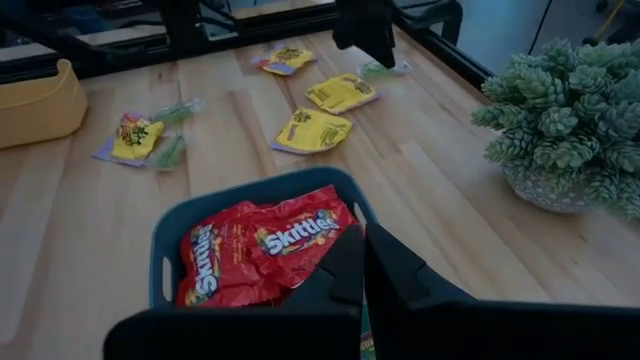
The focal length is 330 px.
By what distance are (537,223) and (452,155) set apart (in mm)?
106

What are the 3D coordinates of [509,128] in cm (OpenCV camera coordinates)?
(14.8, -4.3, 25.7)

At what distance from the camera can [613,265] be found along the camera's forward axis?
10.36 inches

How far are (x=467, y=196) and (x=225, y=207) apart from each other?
22.6cm

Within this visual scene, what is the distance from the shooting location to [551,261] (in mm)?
268

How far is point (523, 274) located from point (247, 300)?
0.712 ft

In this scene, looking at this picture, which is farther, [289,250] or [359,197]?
[359,197]

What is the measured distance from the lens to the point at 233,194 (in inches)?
10.14

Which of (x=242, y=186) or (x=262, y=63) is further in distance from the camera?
(x=262, y=63)

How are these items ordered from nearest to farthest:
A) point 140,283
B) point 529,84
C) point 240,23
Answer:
point 529,84
point 140,283
point 240,23

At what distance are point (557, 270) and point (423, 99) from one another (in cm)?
25.4

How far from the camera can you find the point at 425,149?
0.366 m

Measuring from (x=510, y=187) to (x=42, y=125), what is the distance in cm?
52.9

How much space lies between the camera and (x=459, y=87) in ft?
1.468

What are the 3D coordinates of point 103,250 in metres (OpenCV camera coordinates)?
(-0.199, 0.062, 0.294)

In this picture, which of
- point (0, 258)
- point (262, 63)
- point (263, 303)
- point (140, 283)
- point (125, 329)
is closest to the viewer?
point (125, 329)

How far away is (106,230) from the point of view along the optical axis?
309 millimetres

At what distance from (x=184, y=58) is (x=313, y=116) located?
0.289m

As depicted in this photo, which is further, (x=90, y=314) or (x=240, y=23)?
(x=240, y=23)

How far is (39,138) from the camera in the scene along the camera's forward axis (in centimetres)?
39.4

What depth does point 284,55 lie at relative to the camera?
0.511 metres

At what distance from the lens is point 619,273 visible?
0.847ft

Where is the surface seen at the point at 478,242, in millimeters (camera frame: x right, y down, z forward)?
(136, 52, 283)
